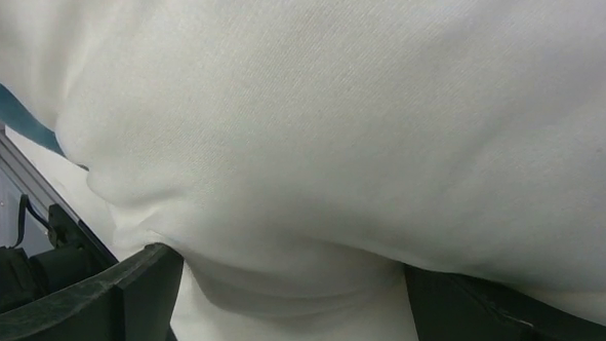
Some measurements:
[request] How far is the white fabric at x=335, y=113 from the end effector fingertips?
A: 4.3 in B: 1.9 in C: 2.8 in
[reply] C: 2.8 in
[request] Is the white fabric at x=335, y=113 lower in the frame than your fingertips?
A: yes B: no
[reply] B: no
